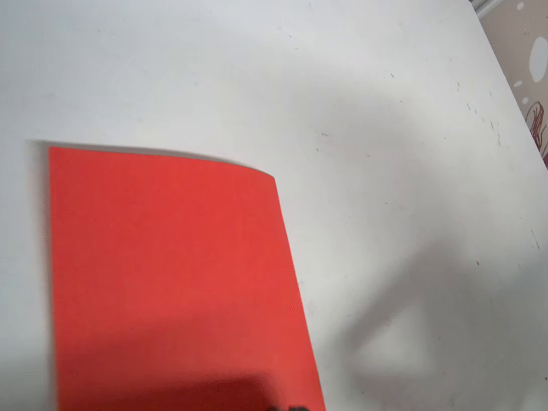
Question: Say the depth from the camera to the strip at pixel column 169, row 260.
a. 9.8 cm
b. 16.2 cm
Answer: a. 9.8 cm

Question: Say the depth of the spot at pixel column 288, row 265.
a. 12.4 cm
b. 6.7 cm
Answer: a. 12.4 cm

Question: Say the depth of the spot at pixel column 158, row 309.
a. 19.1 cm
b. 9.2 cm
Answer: b. 9.2 cm

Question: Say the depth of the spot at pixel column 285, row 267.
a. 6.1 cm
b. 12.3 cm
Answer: b. 12.3 cm

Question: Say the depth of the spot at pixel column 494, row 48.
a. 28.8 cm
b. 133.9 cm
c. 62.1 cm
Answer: c. 62.1 cm

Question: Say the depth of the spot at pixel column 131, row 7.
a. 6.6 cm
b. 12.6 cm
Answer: b. 12.6 cm

